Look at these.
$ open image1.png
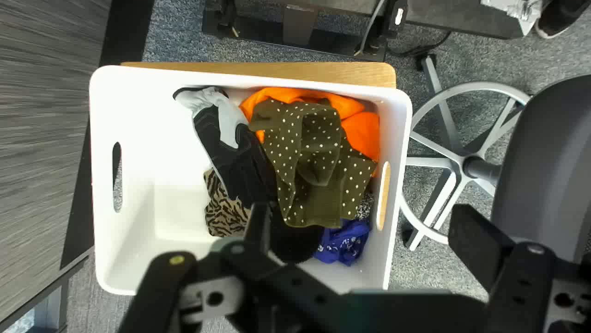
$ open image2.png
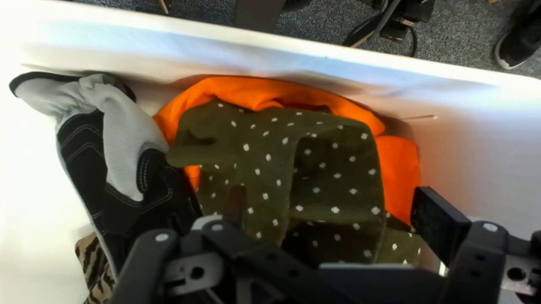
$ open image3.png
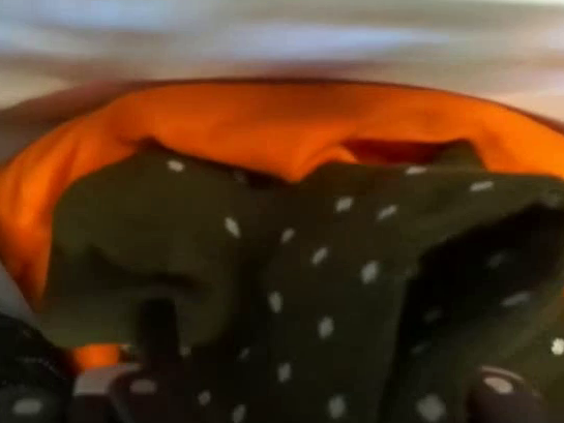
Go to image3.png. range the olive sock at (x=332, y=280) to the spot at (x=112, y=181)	5.6 cm.
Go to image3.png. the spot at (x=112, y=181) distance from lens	16.9 cm.
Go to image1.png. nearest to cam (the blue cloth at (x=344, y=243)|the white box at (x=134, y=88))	The white box.
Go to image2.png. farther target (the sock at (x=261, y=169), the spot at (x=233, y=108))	The spot at (x=233, y=108).
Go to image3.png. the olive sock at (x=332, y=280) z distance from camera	14.8 cm.
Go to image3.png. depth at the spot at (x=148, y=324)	15.2 cm.
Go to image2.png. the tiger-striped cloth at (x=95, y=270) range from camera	26.5 cm.
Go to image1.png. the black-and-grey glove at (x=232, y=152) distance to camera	52.7 cm.
